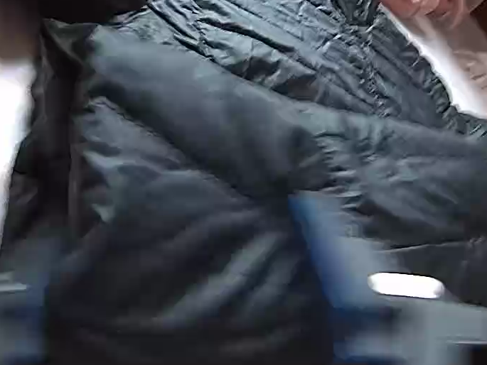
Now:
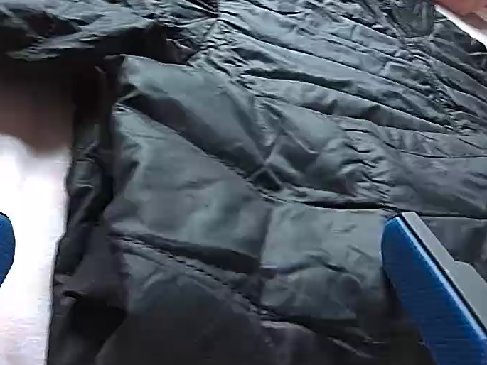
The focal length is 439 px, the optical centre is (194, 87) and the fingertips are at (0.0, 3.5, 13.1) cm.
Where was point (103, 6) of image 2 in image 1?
out of view
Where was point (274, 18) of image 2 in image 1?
out of view
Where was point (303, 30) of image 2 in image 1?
out of view
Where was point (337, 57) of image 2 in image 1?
[282, 25]
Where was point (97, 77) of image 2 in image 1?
out of view
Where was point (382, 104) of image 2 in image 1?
[320, 74]
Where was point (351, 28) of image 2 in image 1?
[298, 3]
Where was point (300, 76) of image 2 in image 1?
[250, 32]
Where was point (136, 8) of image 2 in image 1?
out of view
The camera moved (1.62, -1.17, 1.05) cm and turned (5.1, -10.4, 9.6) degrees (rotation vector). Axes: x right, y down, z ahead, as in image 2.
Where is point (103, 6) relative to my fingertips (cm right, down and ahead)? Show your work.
Match in image 1: out of view, so can't triangulate
Depth ≈ 20.8 cm
Right of the camera = (x - centre x) * depth / focal length = (103 - 194) * 20.8 / 439 = -4.3 cm
Down from the camera = (y - centre y) * depth / focal length = (6 - 87) * 20.8 / 439 = -3.8 cm
From the fingertips = (right, down, depth) - fingertips = (-4.3, -3.8, 20.8) - (0.0, 3.5, 13.1) = (-4.3, -7.3, 7.7) cm
Would the fingertips close on that exact spot? no
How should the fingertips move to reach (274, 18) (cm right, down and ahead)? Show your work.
Match in image 1: out of view, so can't triangulate
Depth ≈ 29.8 cm
Right of the camera = (x - centre x) * depth / focal length = (274 - 194) * 29.8 / 439 = 5.4 cm
Down from the camera = (y - centre y) * depth / focal length = (18 - 87) * 29.8 / 439 = -4.7 cm
From the fingertips = (right, down, depth) - fingertips = (5.4, -4.7, 29.8) - (0.0, 3.5, 13.1) = (5.4, -8.2, 16.7) cm
Would the fingertips close on that exact spot? no
